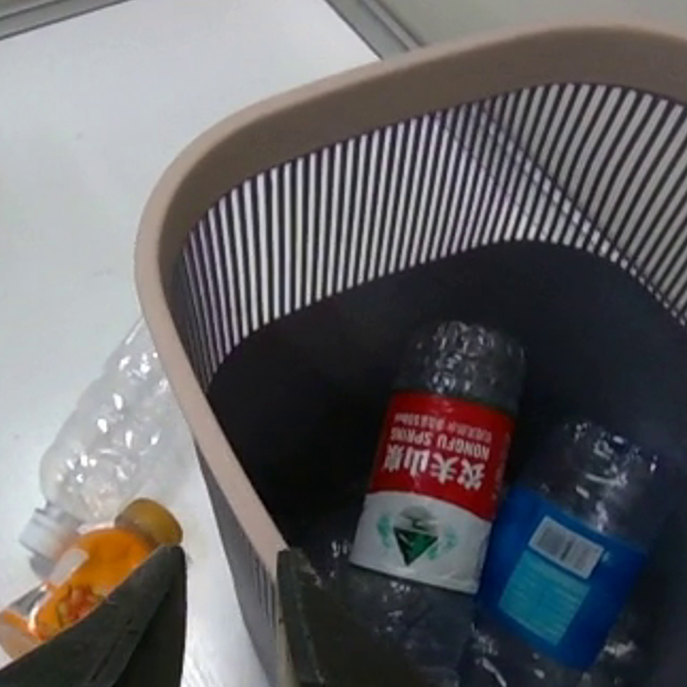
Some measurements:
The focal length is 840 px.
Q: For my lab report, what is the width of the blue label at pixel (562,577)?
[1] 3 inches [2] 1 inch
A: 1
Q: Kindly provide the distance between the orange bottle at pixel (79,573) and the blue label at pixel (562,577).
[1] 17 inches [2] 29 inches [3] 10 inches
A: 3
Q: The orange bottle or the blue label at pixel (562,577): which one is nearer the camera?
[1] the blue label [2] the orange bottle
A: 1
